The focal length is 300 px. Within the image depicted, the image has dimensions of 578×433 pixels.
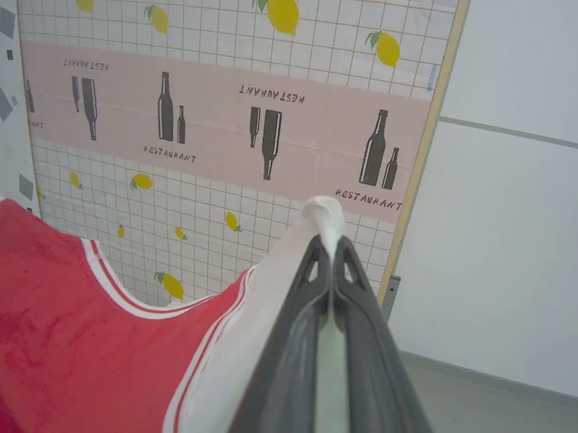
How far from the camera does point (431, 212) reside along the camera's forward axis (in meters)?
0.87

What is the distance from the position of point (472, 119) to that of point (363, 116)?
1.083 feet

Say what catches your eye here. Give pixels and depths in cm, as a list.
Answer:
- plain white wall (567, 240): 76.4 cm

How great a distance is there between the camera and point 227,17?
72.8 centimetres

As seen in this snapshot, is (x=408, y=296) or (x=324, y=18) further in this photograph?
(x=408, y=296)

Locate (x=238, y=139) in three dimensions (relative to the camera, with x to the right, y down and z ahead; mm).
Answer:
(-135, -209, 817)

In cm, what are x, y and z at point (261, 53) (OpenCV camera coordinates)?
(-6.7, -40.0, 72.8)

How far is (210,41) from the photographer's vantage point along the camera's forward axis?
760 millimetres

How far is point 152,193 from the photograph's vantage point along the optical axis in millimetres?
967

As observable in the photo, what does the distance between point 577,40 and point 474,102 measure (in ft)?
0.87

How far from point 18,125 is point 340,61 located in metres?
1.11

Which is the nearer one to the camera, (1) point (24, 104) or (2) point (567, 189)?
(2) point (567, 189)

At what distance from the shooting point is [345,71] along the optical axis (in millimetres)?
678

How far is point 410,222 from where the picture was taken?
90.2cm

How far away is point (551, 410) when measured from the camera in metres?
0.92

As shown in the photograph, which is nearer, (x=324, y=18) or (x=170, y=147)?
(x=324, y=18)

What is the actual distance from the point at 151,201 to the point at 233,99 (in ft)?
1.42

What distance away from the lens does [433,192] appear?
853 mm
